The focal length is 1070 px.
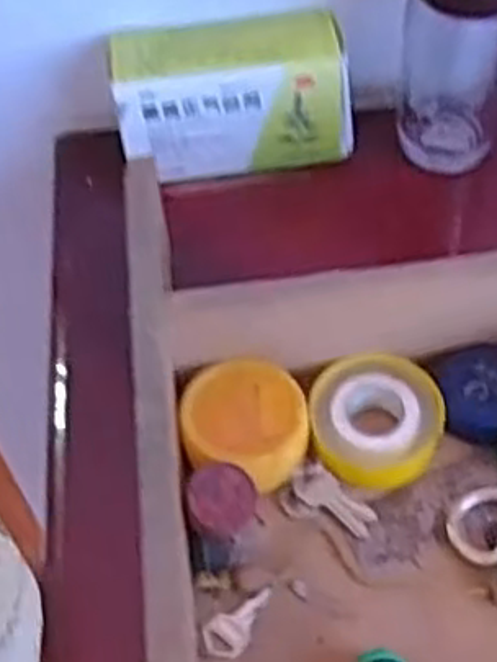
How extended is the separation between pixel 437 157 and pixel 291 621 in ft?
1.24

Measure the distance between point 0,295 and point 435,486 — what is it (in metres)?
0.51

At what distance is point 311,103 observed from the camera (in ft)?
2.36

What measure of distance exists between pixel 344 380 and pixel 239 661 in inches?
6.53

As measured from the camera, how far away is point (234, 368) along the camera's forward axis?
0.59 meters

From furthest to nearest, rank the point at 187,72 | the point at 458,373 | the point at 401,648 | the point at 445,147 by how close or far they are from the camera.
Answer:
the point at 445,147 → the point at 187,72 → the point at 458,373 → the point at 401,648

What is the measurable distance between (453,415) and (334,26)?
0.909ft

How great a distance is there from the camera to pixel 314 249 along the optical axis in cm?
93.4

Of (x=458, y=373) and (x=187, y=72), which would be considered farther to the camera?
(x=187, y=72)

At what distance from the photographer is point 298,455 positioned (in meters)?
0.59

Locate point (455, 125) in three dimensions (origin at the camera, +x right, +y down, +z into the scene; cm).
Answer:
(14.5, -14.3, 77.2)

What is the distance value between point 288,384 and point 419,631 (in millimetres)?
149

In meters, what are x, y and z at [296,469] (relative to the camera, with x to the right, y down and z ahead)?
(0.027, 0.077, 0.591)

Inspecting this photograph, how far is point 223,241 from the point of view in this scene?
964 mm

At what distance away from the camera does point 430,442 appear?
0.59m

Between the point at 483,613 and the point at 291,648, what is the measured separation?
10.3 centimetres

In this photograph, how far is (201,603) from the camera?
1.811ft

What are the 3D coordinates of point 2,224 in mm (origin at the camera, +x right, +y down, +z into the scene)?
(-204, -87, 906)

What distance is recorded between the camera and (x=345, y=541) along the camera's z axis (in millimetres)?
572

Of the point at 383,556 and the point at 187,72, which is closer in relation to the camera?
the point at 383,556

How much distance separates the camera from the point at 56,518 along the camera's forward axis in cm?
60.4

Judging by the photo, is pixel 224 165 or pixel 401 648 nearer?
pixel 401 648

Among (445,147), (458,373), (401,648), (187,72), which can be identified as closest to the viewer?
(401,648)
